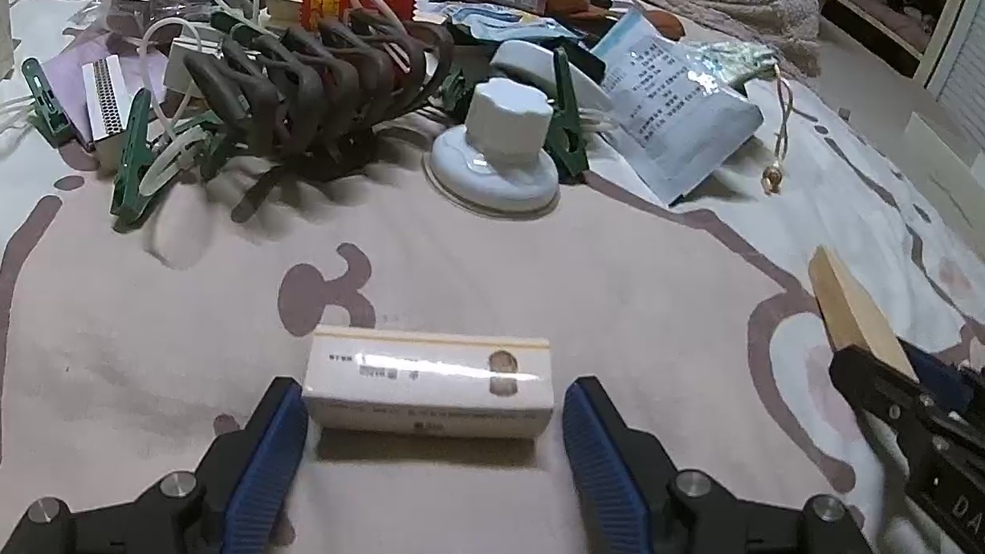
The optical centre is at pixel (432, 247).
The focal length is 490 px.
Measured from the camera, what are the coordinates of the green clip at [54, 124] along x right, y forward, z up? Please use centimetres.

(-17.3, 17.3, 6.3)

